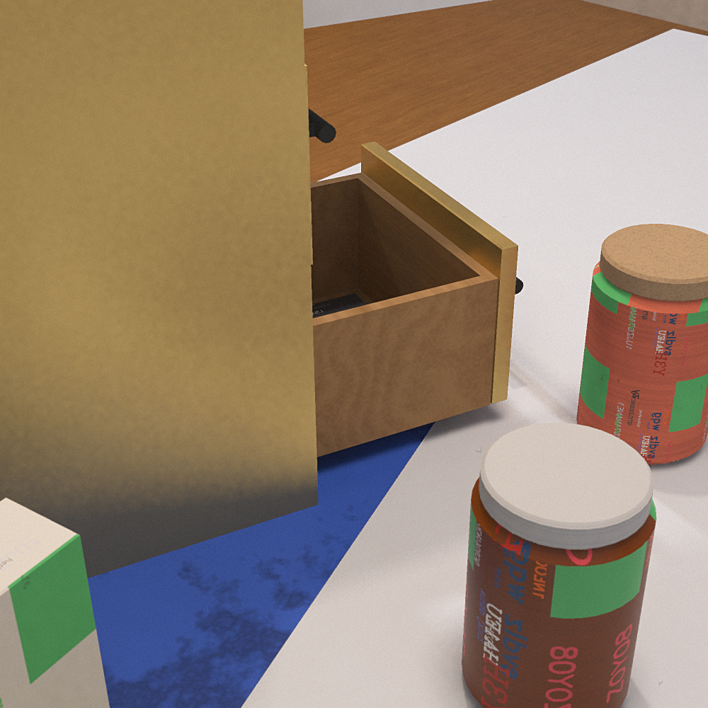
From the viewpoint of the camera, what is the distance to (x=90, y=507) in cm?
64.3

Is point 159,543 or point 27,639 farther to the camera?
point 159,543

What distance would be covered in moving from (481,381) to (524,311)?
0.167 metres

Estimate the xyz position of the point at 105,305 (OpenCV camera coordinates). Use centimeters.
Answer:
(-12.4, -2.4, 58.8)

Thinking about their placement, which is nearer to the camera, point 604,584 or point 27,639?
point 27,639

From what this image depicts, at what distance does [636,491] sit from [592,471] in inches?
0.88

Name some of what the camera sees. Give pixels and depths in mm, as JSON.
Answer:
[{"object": "jar", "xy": [648, 342], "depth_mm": 699}]

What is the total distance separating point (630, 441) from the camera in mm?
739

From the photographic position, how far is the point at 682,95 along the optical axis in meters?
1.334

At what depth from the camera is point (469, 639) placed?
57.3 cm

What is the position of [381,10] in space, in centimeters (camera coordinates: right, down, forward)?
(1.4, -17.8, 60.7)

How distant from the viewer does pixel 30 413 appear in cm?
59.8

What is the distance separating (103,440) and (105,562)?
0.083m

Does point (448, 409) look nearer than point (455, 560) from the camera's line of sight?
No

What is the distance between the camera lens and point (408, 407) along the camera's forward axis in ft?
2.460

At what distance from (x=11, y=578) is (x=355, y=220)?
0.517m

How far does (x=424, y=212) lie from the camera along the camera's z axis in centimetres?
80.0

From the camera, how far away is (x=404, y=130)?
3.151 m
